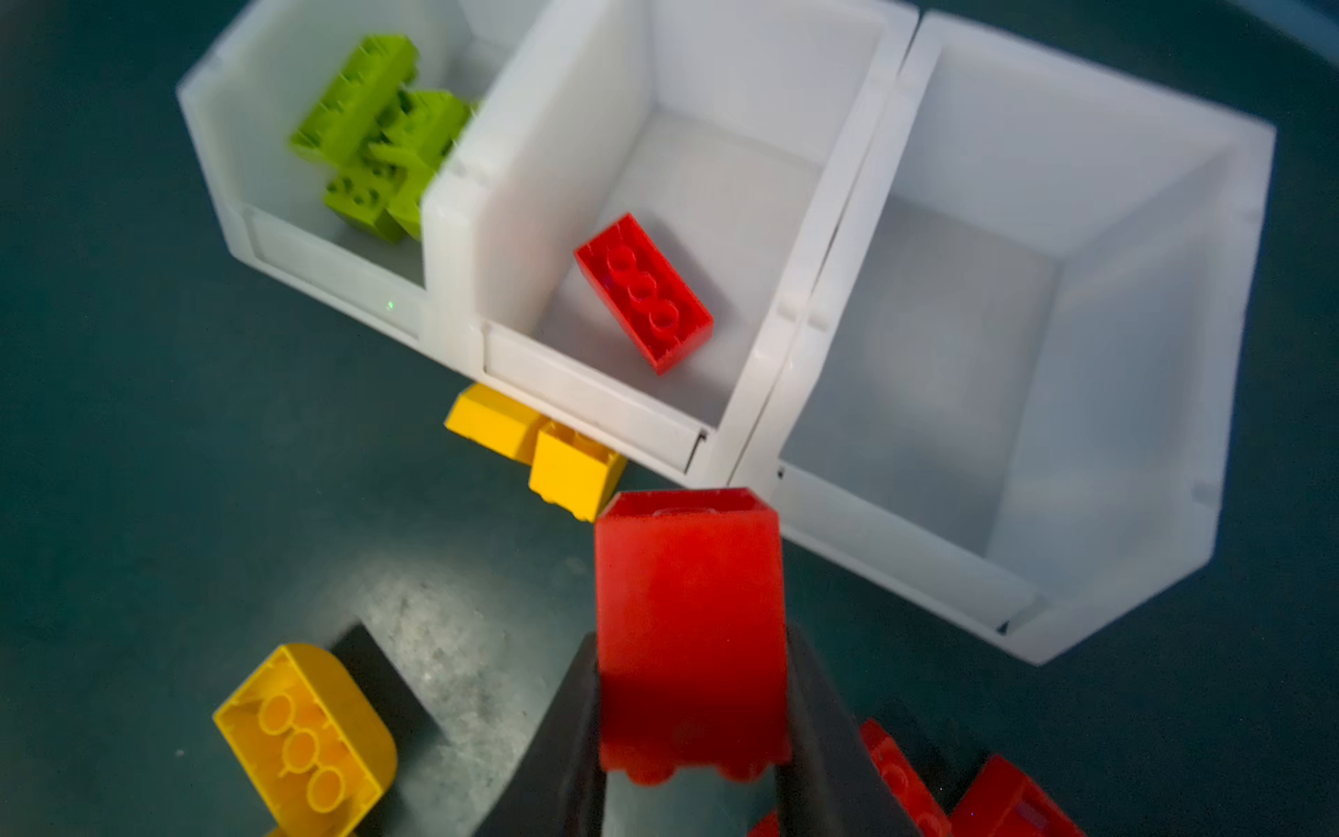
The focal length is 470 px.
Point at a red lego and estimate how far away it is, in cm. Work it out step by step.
Location: (667, 321)
Endpoints: (600, 233), (690, 352)
Size in pixels = √((690 − 600)² + (352 − 233)²) = 149 px
Real size ≈ 6.5 cm
Depth = focal length × real size / size in pixels = 470 × 6.5 / 149 = 20.5 cm
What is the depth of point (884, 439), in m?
0.209
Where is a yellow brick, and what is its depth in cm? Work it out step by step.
Location: (490, 420)
Endpoints: (456, 402), (535, 440)
Size in pixels = √((535 − 456)² + (440 − 402)²) = 88 px
Real size ≈ 3.6 cm
Depth = focal length × real size / size in pixels = 470 × 3.6 / 88 = 19.2 cm
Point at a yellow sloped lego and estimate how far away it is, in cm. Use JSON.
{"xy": [304, 730], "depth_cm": 17.3}
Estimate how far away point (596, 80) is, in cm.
19.0
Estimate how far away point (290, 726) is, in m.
0.175
